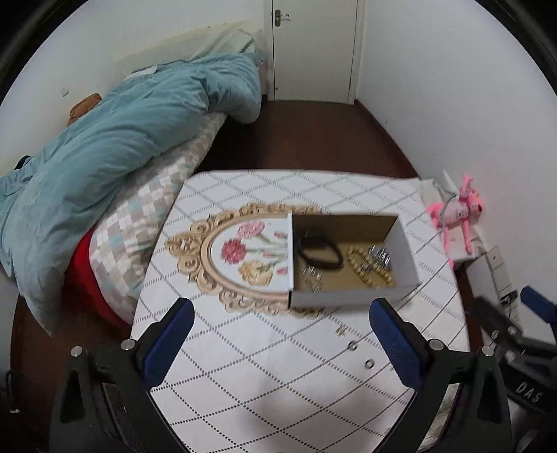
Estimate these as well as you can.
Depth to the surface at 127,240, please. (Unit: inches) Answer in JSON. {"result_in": 13.3}
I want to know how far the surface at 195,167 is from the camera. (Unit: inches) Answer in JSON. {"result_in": 21.7}
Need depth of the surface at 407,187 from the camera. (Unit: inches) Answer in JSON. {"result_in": 17.5}
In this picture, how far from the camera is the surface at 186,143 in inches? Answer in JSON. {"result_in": 21.5}
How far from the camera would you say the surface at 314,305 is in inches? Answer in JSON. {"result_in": 11.0}
